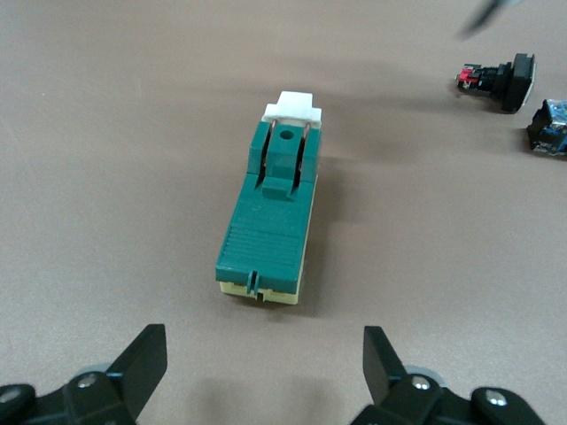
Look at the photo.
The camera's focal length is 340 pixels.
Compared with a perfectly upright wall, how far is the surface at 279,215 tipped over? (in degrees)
89
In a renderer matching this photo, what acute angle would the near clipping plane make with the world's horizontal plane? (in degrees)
39
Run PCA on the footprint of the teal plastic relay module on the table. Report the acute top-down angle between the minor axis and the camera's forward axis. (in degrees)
80
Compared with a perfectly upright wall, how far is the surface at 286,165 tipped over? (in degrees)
25
